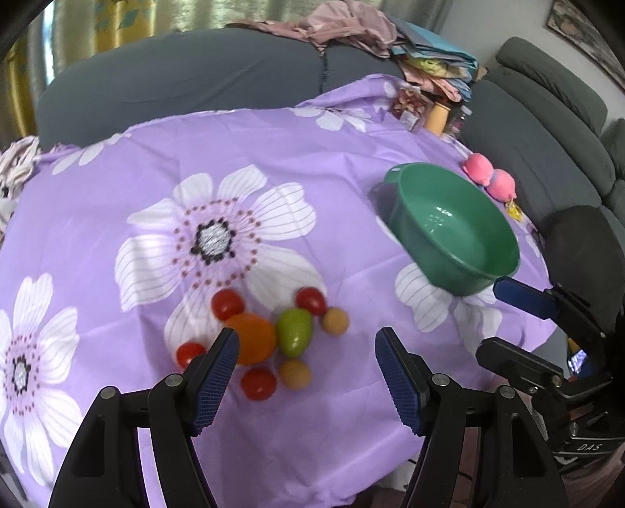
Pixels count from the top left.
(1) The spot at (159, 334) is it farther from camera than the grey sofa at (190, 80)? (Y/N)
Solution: N
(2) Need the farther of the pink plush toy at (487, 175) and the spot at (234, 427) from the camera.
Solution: pink plush toy at (487, 175)
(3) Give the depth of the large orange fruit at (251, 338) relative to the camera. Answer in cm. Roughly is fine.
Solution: 17
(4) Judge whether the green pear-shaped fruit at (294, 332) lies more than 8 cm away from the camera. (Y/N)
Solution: Y
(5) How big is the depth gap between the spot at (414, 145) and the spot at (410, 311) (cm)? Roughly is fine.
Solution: 26
